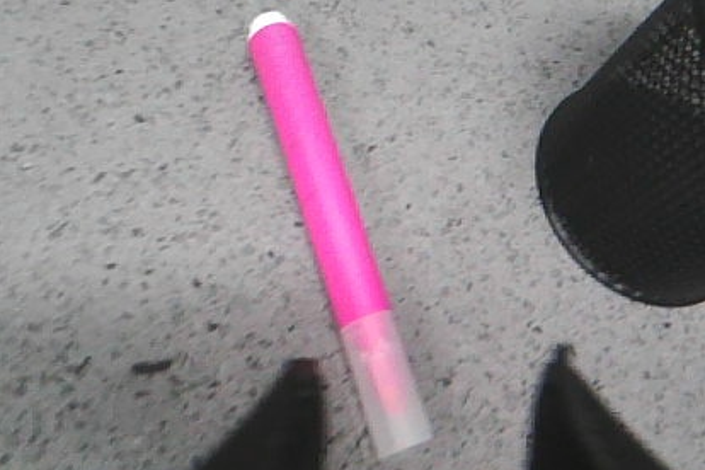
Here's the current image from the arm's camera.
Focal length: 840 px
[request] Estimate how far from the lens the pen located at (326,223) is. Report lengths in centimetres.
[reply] 23.1
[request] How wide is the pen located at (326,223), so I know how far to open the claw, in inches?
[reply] 0.6
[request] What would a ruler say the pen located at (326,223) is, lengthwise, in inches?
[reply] 5.1
